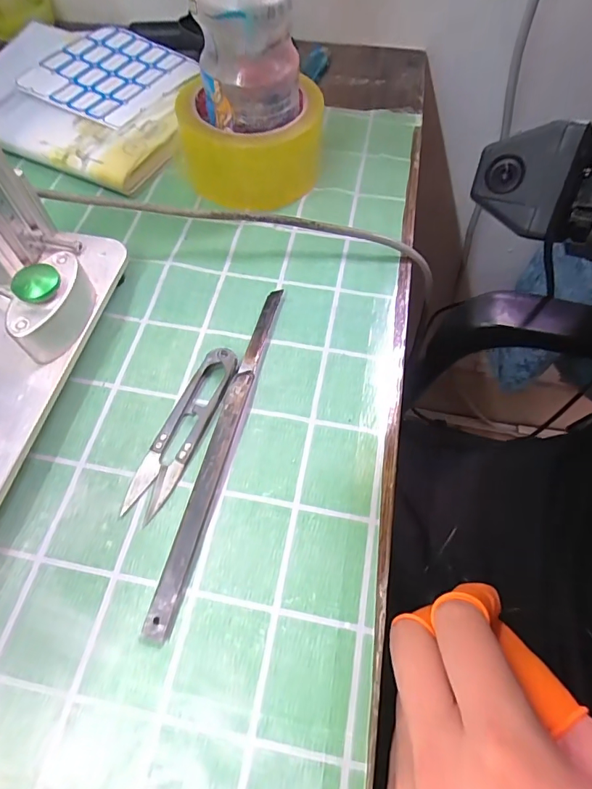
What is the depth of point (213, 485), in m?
0.233
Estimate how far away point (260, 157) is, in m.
0.302
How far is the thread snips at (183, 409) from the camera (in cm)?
24.0
